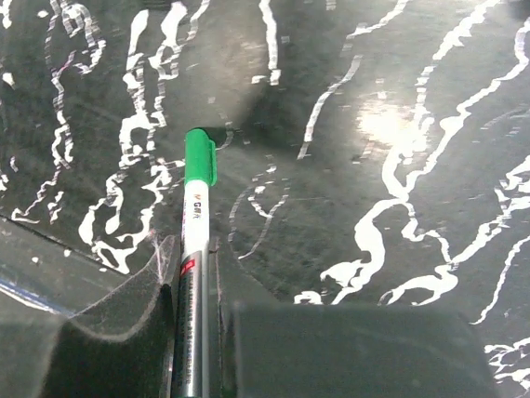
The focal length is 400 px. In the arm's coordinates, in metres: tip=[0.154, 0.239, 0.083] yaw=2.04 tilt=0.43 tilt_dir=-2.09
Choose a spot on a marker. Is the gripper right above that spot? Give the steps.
Marker: at (192, 342)
Spot straight below the gripper: (209, 218)
Error right in the image ≈ 0.012 m, ignoring height (the point only appears left of the landing spot because of the viewpoint)
Error up in the image ≈ 0.004 m
Image right, in the arm's axes = (cos(yaw), sin(yaw)) = (cos(2.04), sin(2.04)) = (-0.452, 0.892)
Image up, in the arm's axes = (-sin(yaw), cos(yaw)) = (-0.892, -0.452)
Move = error right · image right + error up · image up = 0.012 · (-0.452, 0.892) + 0.004 · (-0.892, -0.452) = (-0.009, 0.009) m
Goal = tip + move = (0.154, 0.239) + (-0.009, 0.009) = (0.145, 0.248) m
Length of the move = √((-0.009)² + 0.009²) = 0.013 m
Lined up (within 0.02 m)? 0.013 < 0.02, so yes
